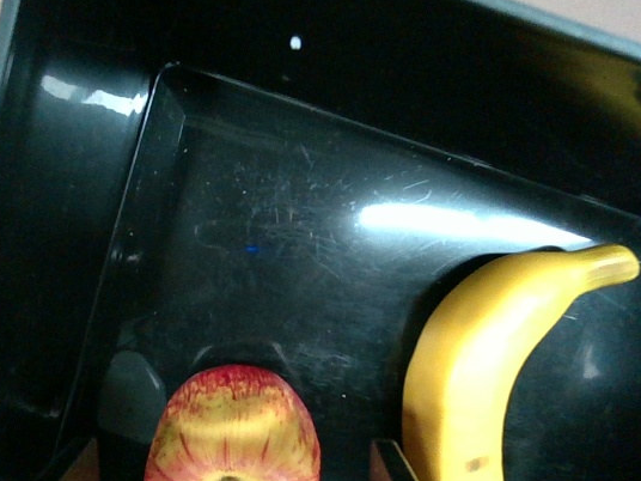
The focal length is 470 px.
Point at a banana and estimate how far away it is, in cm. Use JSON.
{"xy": [476, 381], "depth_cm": 18.7}
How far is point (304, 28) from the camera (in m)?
0.15
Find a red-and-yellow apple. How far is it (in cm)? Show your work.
Position in the image: (232, 467)
Opposite edges: (145, 468), (319, 468)
Apparent span = 319 - 145 = 174 px
Real span ~ 6.3 cm
Depth = focal length * real span / apparent span = 470 * 6.3 / 174 = 17.0 cm
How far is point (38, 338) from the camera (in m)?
0.18
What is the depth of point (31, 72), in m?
0.12
